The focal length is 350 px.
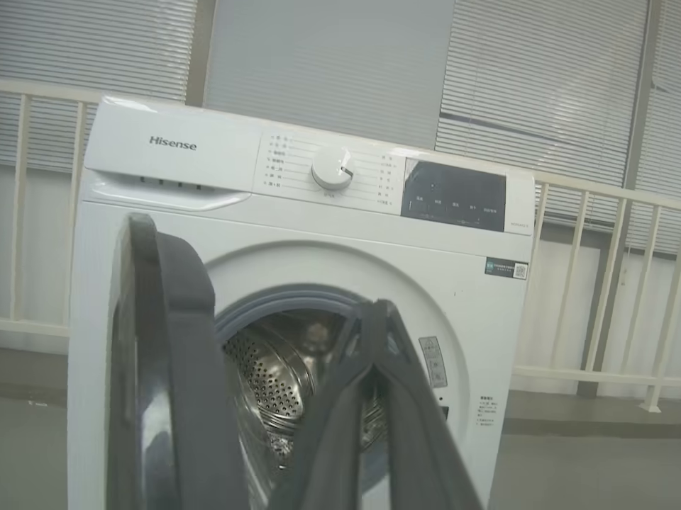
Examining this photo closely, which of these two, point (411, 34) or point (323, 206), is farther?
point (411, 34)

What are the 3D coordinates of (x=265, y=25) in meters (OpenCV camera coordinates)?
(-0.232, -0.711, 1.087)

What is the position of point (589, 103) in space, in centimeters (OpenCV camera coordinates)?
(87.6, -53.6, 112.3)

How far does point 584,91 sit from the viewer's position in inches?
43.97

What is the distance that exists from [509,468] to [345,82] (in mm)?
1322

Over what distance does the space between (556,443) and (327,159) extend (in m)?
1.350

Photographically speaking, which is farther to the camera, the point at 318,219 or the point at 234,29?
the point at 234,29

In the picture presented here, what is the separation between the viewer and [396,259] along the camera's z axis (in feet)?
1.470

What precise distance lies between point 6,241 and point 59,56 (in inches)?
23.58

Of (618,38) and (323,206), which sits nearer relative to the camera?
(323,206)

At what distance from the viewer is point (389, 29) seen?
1.092 meters

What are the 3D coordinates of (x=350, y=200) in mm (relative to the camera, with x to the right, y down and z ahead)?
(12, -68, 443)

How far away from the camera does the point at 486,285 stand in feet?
1.490

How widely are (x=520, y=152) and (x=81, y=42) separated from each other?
142.6 cm

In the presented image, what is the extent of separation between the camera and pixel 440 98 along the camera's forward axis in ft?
3.687

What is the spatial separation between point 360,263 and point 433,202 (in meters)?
0.122

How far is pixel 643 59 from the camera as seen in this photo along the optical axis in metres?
1.091

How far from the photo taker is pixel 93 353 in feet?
1.462

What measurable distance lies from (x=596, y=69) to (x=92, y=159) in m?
1.469

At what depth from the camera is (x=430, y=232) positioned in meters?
0.447

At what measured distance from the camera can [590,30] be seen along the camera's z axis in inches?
42.84
